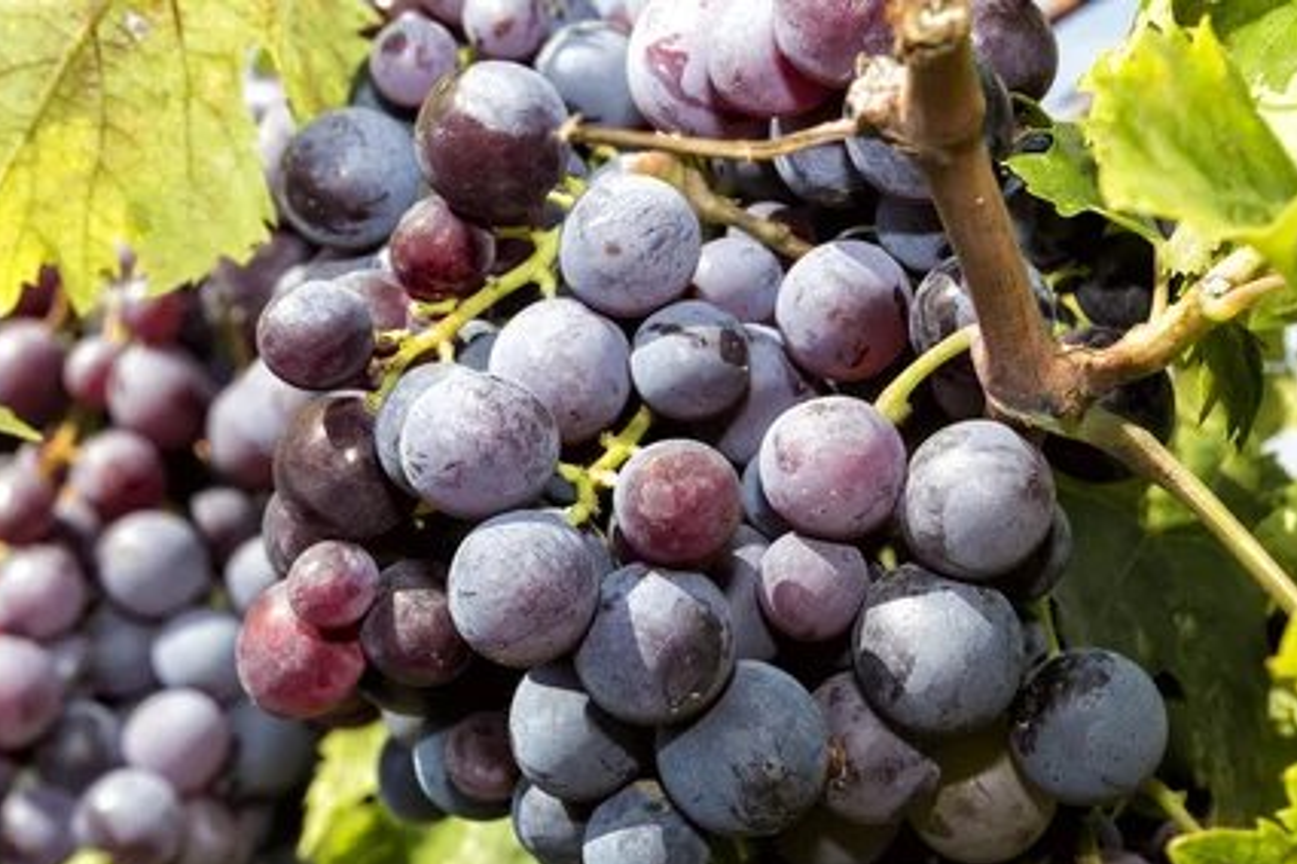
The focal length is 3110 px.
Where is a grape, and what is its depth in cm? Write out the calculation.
Pixel: (749, 755)
Endpoints: (688, 816), (810, 697)
Span in pixels = √((810 - 688)² + (816 - 697)²) = 170 px
Actual span ≈ 1.7 cm
Distance from the camera = focal length × actual span / span in pixels = 3110 × 1.7 / 170 = 31.1 cm
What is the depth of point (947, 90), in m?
0.273
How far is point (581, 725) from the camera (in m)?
0.311
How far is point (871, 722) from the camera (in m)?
0.312
